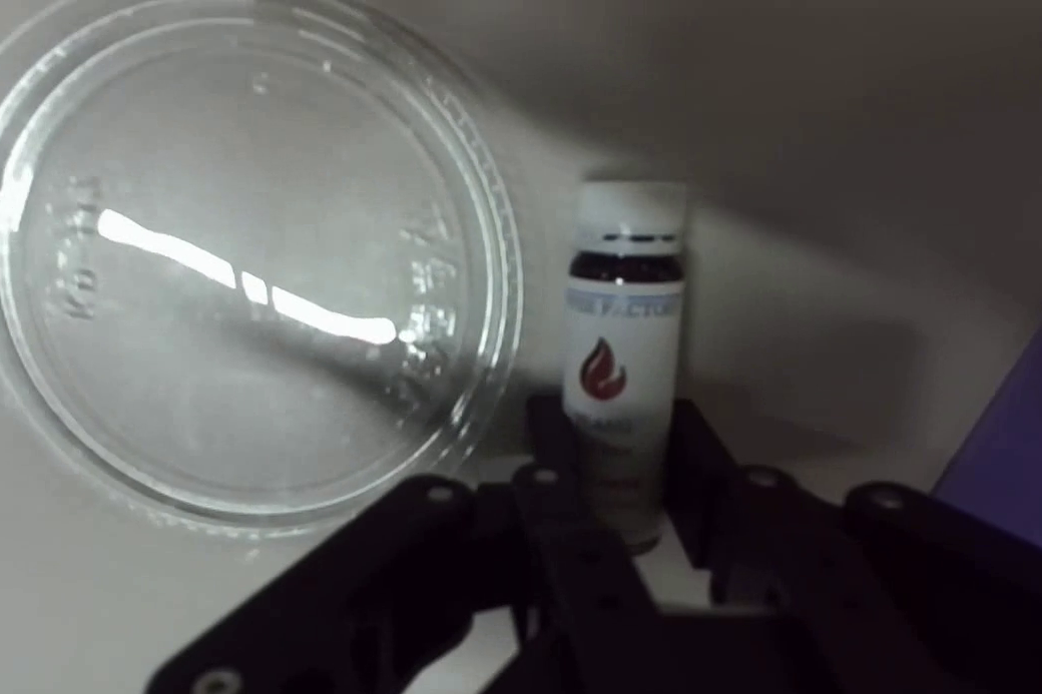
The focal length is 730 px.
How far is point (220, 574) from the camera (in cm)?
18.1
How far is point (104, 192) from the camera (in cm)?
15.9
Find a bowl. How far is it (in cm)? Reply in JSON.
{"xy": [237, 421], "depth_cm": 17.2}
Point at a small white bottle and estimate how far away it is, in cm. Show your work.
Pixel: (623, 352)
Opposite edges: (563, 360), (680, 369)
Size in pixels = √((680 - 563)² + (369 - 360)²) = 117 px
Real size ≈ 2.5 cm
Depth = focal length × real size / size in pixels = 730 × 2.5 / 117 = 15.6 cm
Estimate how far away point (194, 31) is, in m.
0.153
